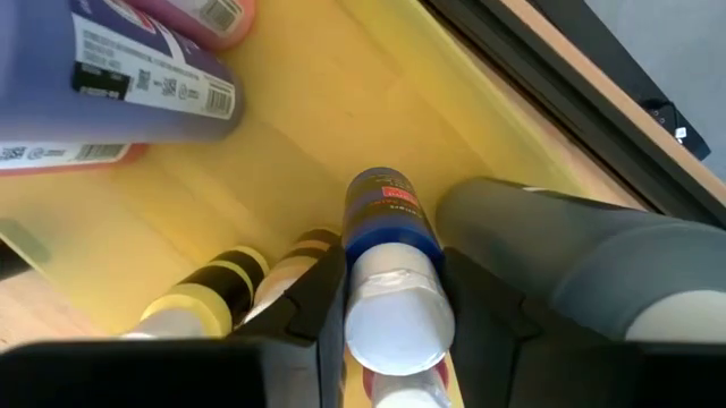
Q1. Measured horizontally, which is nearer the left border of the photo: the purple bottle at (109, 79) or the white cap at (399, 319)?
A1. the purple bottle

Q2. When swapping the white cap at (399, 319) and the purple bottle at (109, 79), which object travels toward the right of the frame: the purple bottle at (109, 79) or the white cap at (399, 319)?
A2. the purple bottle

